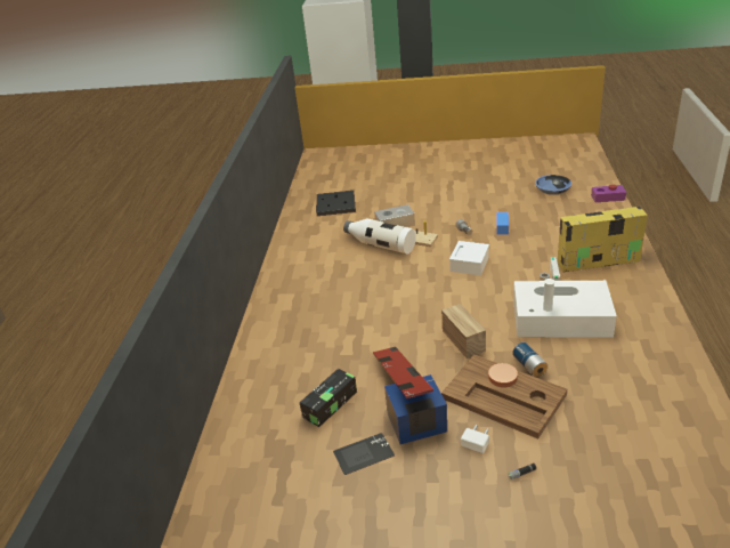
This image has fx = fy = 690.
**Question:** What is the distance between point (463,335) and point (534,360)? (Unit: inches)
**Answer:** Approx. 5 inches

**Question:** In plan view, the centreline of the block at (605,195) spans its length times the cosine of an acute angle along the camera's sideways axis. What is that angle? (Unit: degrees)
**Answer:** Approx. 1°

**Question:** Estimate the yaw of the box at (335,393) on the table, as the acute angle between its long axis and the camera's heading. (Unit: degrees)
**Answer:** Approx. 42°

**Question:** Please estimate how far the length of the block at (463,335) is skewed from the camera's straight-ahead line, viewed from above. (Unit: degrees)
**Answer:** Approx. 20°

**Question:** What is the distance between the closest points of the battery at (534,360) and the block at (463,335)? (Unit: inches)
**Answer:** Approx. 2 inches

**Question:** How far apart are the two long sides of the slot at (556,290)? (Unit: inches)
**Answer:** Approx. 1 inch

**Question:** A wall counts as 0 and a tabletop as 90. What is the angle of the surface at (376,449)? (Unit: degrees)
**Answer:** Approx. 90°

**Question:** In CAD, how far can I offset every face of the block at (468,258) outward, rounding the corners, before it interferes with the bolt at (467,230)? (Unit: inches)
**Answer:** Approx. 3 inches

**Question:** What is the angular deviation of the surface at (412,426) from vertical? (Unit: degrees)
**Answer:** Approx. 0°

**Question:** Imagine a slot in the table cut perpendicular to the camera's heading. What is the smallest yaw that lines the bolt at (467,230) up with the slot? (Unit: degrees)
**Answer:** Approx. 67°

